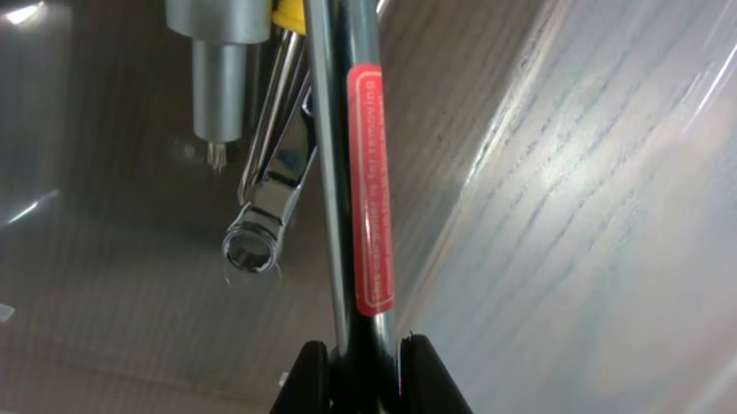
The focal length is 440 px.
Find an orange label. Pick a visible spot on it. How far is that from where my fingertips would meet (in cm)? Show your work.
Where the fingertips would meet: pixel (380, 358), depth ~ 9.5 cm
Orange label: pixel (369, 155), depth ~ 7.0 cm
Ahead = object depth - fingertip depth = 7.0 - 9.5 = -2.5 cm
Right of the fingertips ~ -0.2 cm
Down from the fingertips ~ -4.2 cm
Distance = sqrt(ahead**2 + right**2 + down**2) = sqrt((-2.5)**2 + (-0.2)**2 + (-4.2)**2) = 4.9 cm
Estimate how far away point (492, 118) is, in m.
0.12
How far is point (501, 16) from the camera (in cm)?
11.3
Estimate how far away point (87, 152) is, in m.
0.12
